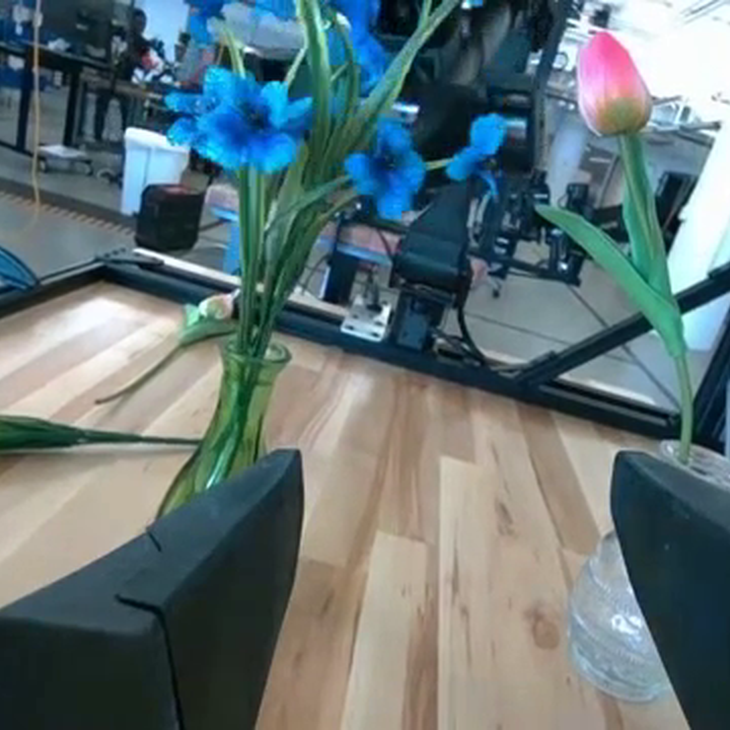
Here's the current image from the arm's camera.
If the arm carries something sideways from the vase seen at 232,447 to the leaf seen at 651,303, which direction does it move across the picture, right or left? right
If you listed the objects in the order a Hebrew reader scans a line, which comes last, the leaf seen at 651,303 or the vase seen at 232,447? the vase
